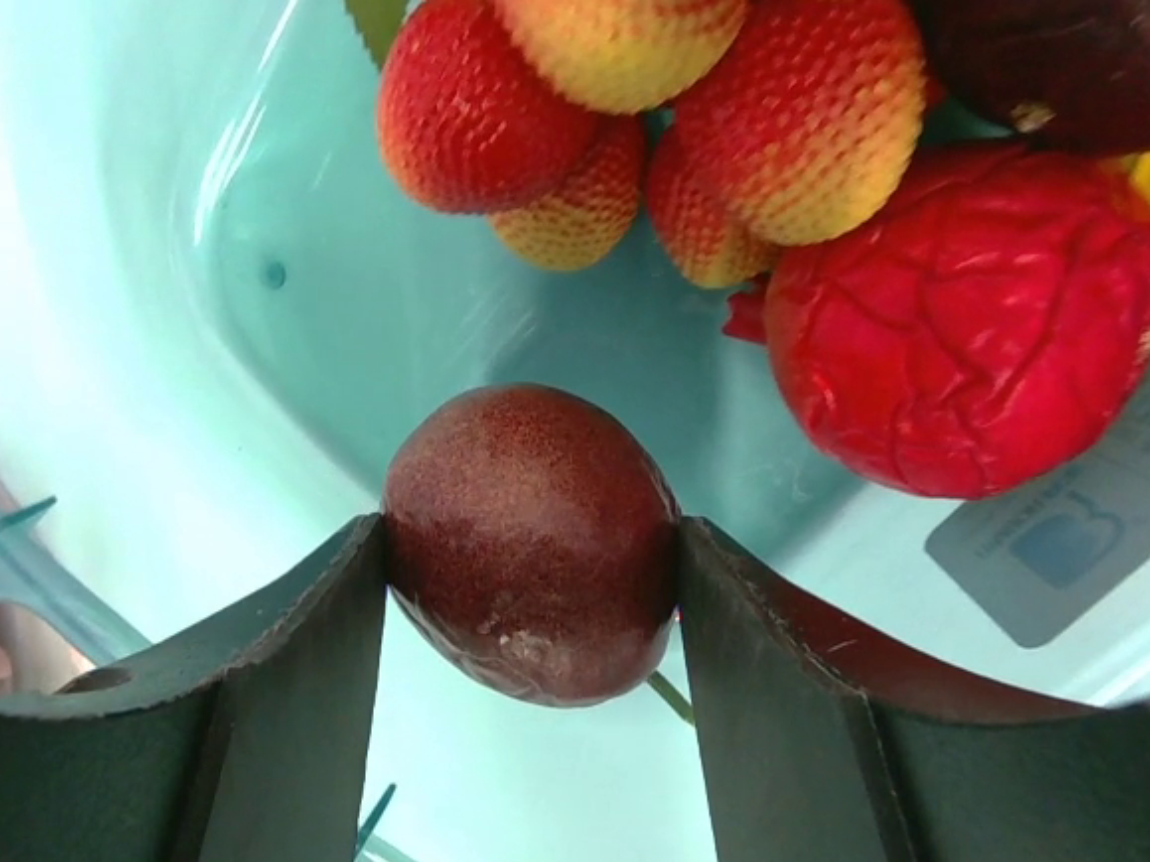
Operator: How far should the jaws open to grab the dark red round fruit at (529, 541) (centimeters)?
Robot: 5.3 centimeters
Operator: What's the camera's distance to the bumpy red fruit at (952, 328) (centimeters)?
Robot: 11.9 centimeters
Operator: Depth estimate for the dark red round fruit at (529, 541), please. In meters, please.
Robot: 0.130 meters
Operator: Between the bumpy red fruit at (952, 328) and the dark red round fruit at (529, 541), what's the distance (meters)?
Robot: 0.075 meters
